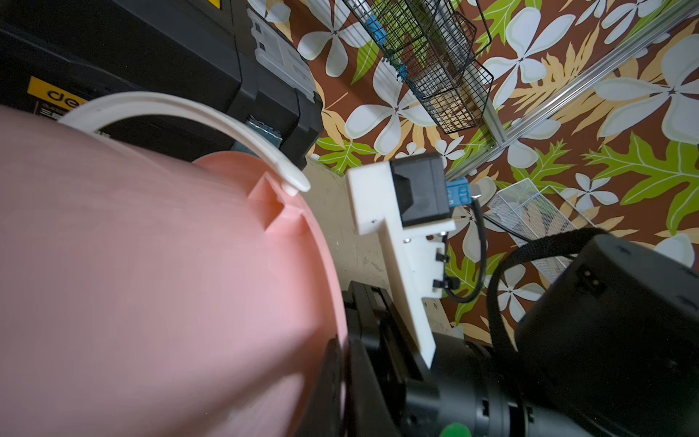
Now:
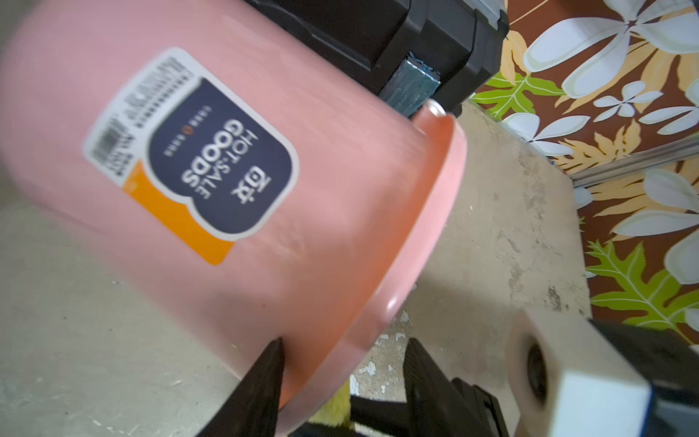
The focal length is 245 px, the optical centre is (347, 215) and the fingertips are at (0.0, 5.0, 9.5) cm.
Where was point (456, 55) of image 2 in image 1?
[289, 119]
